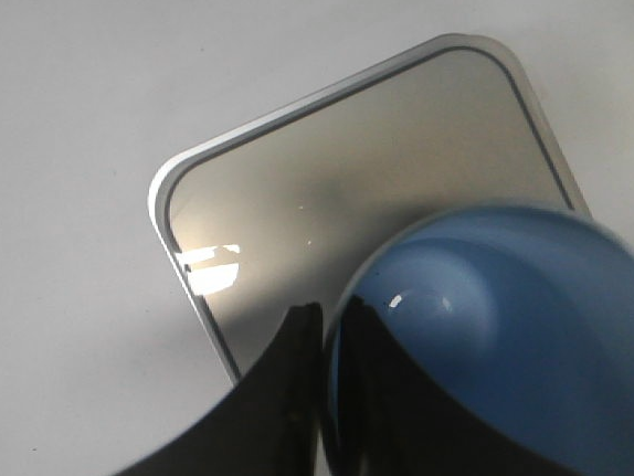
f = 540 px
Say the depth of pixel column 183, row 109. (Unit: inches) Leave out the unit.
8

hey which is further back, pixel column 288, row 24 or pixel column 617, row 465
pixel column 288, row 24

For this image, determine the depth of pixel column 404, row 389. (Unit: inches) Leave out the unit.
3

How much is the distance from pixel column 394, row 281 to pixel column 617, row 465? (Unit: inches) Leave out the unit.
3

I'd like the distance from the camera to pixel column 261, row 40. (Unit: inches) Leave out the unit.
8

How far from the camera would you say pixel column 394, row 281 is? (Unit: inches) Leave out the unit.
8

